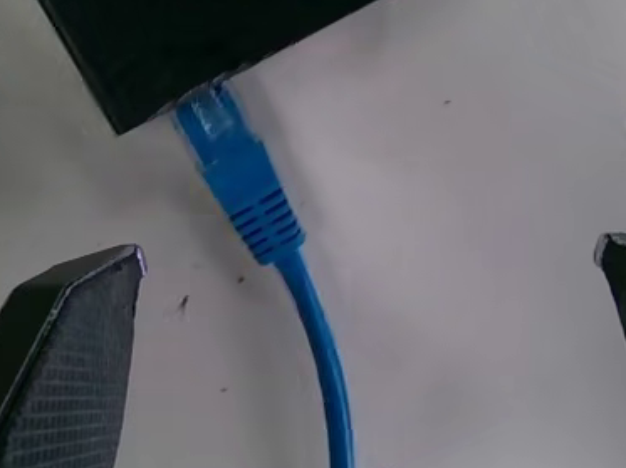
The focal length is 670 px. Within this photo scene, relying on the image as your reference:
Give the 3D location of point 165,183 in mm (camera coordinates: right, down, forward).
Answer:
(-26, -9, 116)

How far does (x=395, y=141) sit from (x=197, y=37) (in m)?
0.050

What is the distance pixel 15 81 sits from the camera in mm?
103

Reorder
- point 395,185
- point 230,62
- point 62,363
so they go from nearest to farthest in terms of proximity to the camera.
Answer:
point 62,363 < point 230,62 < point 395,185

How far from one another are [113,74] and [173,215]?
30 mm

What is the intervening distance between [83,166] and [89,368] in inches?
1.71

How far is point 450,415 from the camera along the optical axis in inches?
6.03

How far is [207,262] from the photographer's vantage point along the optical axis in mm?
123

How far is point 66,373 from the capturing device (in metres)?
0.072

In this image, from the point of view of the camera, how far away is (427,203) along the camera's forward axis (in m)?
0.140

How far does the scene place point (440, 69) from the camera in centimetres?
13.4

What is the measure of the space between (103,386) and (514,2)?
0.109 metres

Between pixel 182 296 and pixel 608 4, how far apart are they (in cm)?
11.1

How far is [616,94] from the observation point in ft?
0.501

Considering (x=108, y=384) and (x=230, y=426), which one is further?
(x=230, y=426)

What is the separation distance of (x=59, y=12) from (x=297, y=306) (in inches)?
2.57

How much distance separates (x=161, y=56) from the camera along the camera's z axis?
0.098m

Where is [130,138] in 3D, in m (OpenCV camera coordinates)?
(-0.031, -0.016, 0.112)

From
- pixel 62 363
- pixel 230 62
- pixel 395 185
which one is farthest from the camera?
pixel 395 185

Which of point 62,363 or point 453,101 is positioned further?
point 453,101

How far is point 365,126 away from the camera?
13.1cm

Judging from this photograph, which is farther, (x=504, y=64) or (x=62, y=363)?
(x=504, y=64)

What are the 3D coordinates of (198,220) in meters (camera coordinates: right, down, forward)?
(-0.021, -0.002, 0.121)
